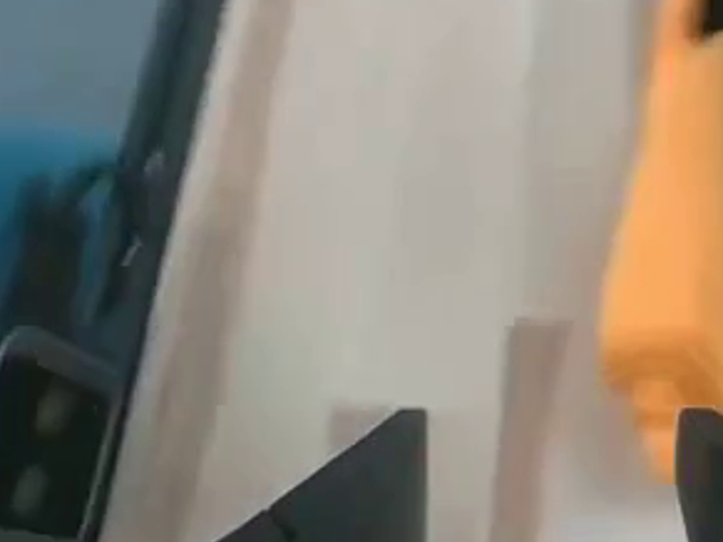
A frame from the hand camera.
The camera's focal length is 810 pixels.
- distance from the spot at pixel 229,88 to the spot at pixel 110,108 (inches): 1.5
- dist the spot at pixel 329,426 to the spot at pixel 58,307 (inches): 2.9
- the spot at pixel 217,103 depth (from camera) (inches): 10.3
- the spot at pixel 329,426 distance to camera (inches): 8.4
- line length the spot at pixel 274,366 to the spot at pixel 209,304 (inches): 1.1
- the spot at pixel 58,307 or the spot at pixel 229,88 in front: spot at pixel 58,307
- the spot at pixel 209,304 distance from lens (inches): 9.2
- viewer distance to the spot at pixel 110,108 (inches): 10.5
